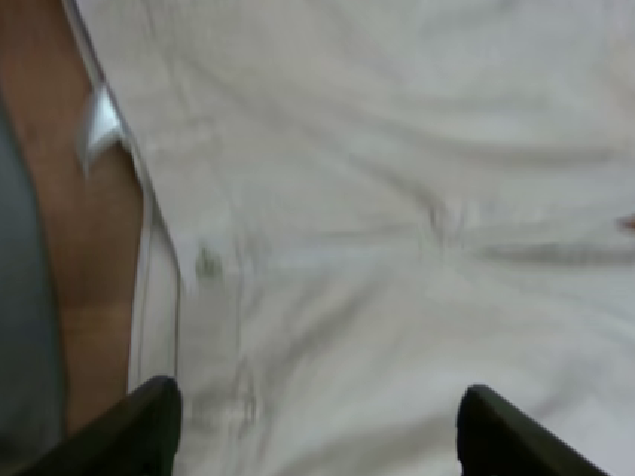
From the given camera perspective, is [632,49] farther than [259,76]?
Yes

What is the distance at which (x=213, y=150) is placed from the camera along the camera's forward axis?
13.40 inches

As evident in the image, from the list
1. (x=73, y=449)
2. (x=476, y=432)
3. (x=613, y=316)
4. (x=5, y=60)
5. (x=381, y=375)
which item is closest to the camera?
(x=73, y=449)

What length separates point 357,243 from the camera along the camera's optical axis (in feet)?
1.203

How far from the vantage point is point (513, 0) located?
401mm

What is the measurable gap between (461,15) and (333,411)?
1.070 ft

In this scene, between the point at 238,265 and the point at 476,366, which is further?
the point at 476,366

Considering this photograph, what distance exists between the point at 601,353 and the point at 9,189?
0.480 meters

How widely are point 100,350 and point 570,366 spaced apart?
37.7 cm

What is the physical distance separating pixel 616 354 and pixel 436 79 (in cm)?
29.4

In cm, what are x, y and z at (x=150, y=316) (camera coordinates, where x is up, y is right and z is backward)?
(-5.2, -11.1, -32.4)

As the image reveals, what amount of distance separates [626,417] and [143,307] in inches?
16.79

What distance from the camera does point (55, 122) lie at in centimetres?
31.3

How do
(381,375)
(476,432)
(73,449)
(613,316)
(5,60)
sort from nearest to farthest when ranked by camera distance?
(73,449)
(476,432)
(5,60)
(381,375)
(613,316)

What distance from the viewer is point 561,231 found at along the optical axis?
16.50 inches

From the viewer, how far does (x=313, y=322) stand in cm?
35.5

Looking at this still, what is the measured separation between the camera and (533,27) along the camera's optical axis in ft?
1.351

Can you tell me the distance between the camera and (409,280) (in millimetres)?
378

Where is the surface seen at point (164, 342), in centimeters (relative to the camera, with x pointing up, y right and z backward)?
(-7.0, -10.3, -32.6)

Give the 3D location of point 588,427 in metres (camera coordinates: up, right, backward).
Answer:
(-0.166, 0.237, -0.419)

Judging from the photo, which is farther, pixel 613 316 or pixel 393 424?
pixel 613 316

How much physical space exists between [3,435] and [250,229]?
0.192m

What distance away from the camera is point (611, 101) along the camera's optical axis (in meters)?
0.441
